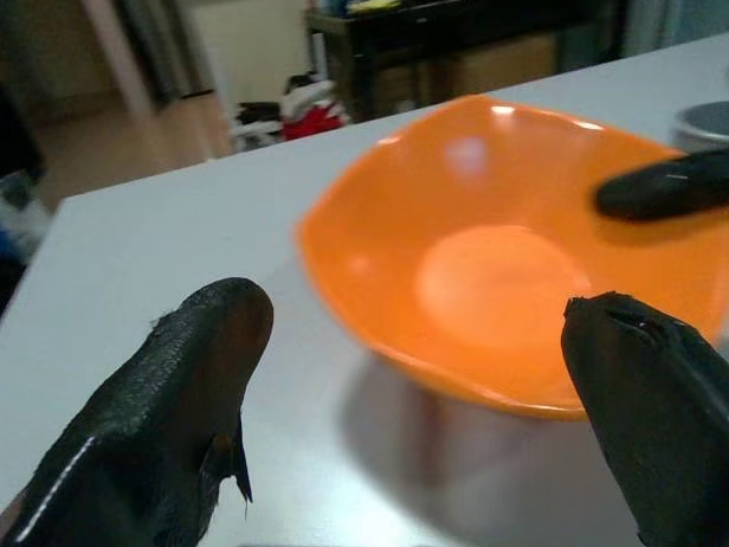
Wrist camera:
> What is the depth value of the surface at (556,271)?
27.0 centimetres.
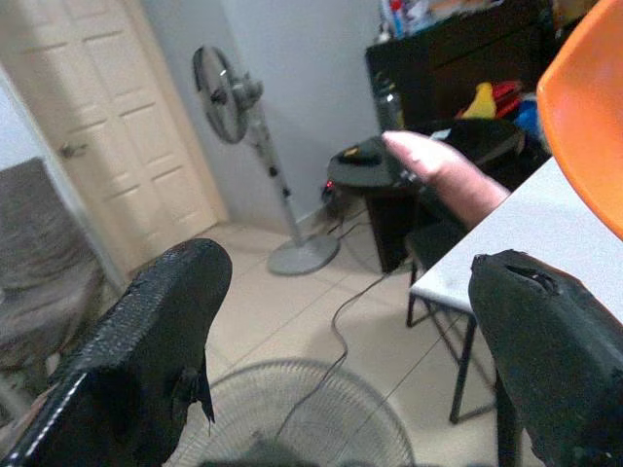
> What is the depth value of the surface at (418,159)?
86.4 centimetres.
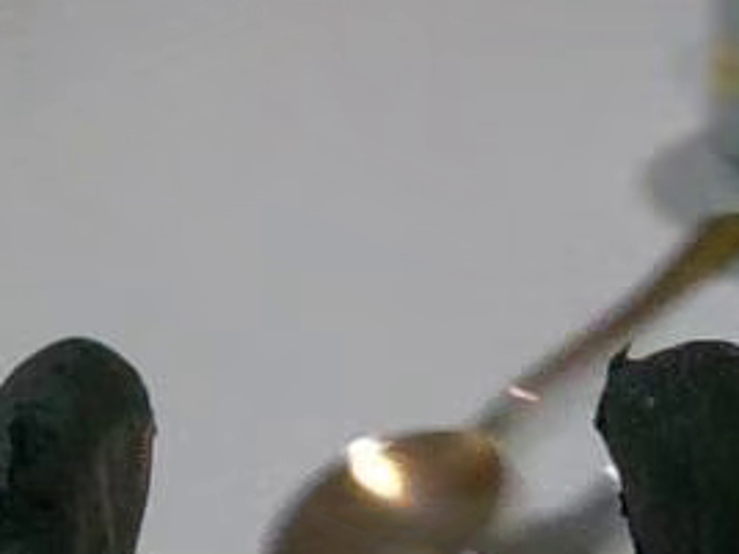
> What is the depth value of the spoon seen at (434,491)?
24.4 centimetres.
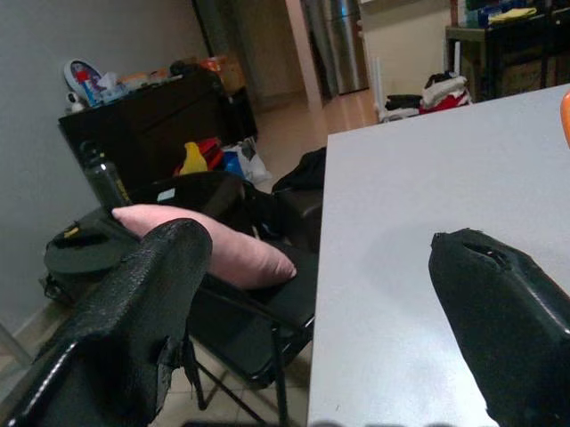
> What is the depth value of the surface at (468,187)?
45.0 centimetres.
